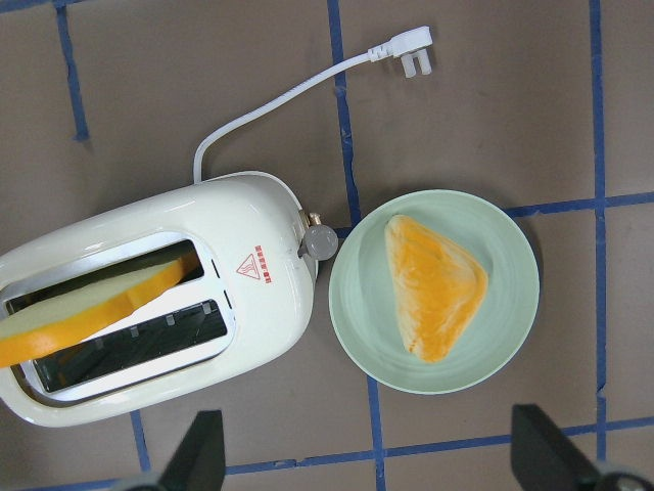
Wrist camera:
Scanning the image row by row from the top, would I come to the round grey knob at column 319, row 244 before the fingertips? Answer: Yes.
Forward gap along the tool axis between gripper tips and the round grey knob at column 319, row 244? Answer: 0.160 m more.
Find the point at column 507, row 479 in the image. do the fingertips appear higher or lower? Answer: The fingertips are higher in the image.
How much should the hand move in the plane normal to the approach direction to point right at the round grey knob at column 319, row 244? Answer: Move the gripper 0.020 m left and 0.043 m up.
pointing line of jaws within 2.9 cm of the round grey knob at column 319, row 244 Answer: No.
